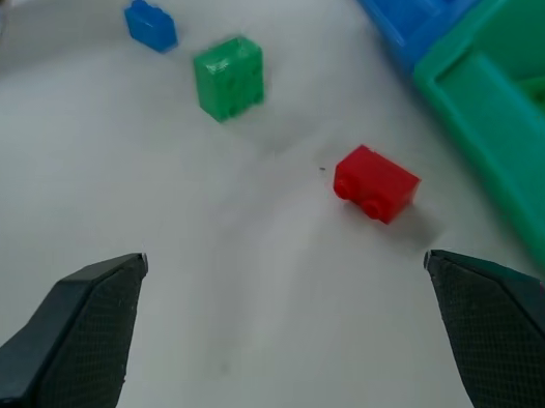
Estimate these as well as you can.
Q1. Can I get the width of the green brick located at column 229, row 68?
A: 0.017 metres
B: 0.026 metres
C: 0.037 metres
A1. C: 0.037 metres

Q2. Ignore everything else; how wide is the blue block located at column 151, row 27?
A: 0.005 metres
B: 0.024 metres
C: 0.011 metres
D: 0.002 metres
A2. B: 0.024 metres

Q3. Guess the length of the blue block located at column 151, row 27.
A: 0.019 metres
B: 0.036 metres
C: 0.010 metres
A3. B: 0.036 metres

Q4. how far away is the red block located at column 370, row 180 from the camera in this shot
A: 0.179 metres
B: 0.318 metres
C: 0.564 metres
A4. A: 0.179 metres

